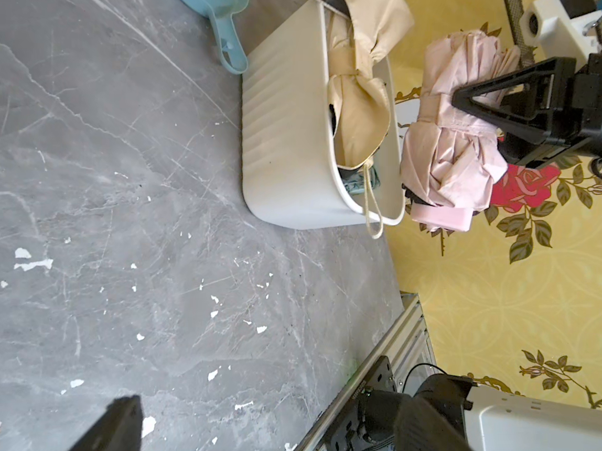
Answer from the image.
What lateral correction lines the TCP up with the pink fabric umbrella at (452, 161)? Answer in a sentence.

Centering the tool tip on the pink fabric umbrella at (452, 161) calls for a sideways translation of 206 millimetres right.

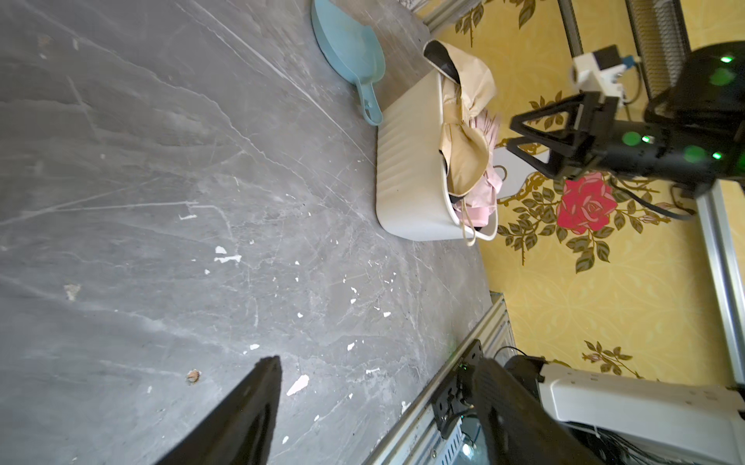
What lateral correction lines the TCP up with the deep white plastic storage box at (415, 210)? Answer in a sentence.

Centering the tool tip on the deep white plastic storage box at (415, 210) calls for a sideways translation of 56 millimetres right.

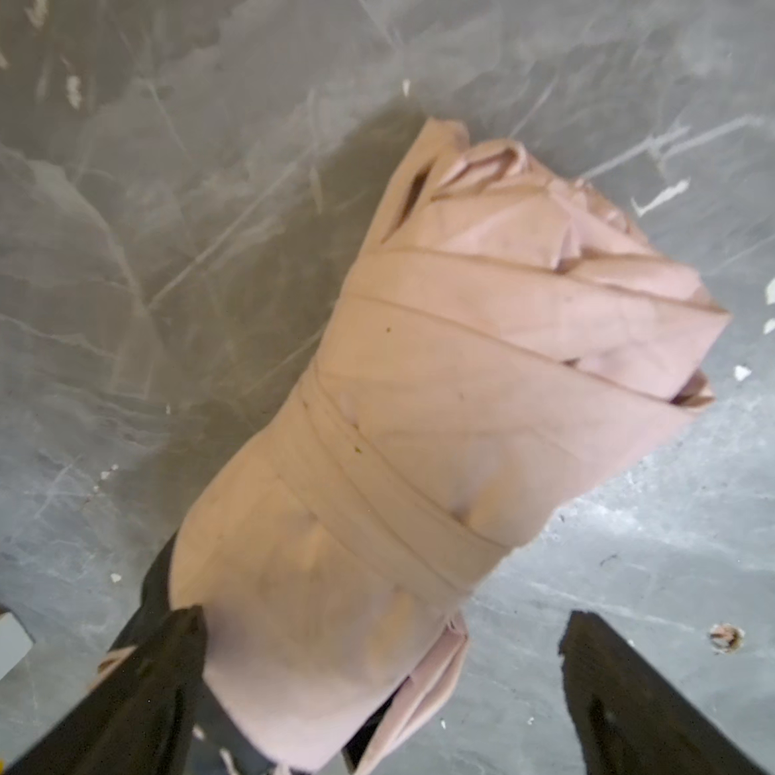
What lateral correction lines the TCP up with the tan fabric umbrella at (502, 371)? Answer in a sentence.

Centering the tool tip on the tan fabric umbrella at (502, 371) calls for a sideways translation of 23 millimetres right.

